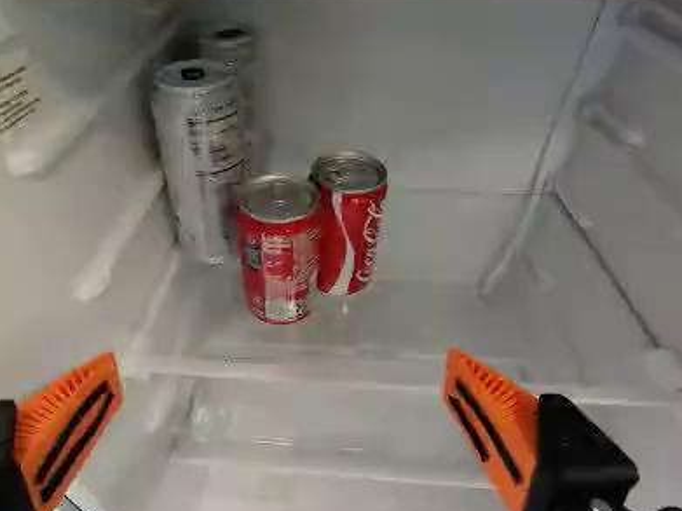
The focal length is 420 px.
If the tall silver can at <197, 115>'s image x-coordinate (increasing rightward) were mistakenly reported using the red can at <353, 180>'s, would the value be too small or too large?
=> too large
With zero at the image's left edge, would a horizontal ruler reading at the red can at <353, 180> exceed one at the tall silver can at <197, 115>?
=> yes
